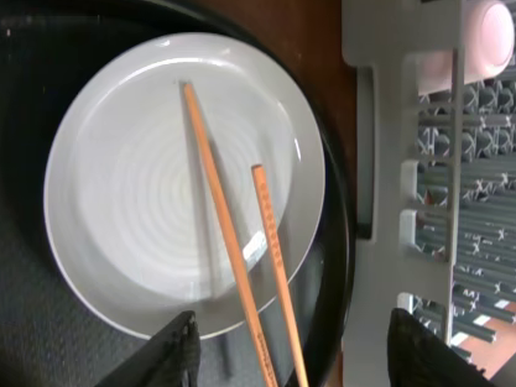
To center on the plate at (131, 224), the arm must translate left.
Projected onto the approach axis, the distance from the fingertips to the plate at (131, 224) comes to 130 millimetres.
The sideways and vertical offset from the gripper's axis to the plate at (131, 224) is 96 millimetres to the left and 50 millimetres down.
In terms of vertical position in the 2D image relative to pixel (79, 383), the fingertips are further up.
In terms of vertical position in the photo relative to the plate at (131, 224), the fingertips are further down.
